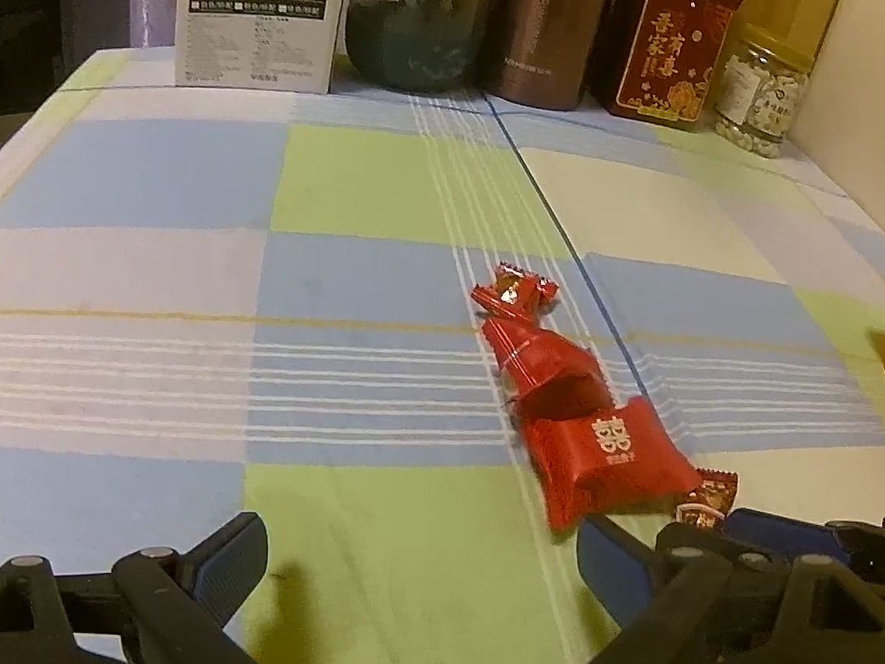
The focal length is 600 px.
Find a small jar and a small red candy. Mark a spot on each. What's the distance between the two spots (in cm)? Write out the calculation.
Small jar: pixel (764, 76), depth ≈ 50.9 cm
Small red candy: pixel (605, 461), depth ≈ 20.2 cm
Difference in the image plane ≈ 47.0 cm
Depth difference = 50.9 − 20.2 = 30.7 cm
Total distance = √(difference in the image plane² + depth difference²) = √(47.0² + 30.7²) = 56.1 cm
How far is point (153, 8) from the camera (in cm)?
109.6
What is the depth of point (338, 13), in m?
0.40
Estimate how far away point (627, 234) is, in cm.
37.0
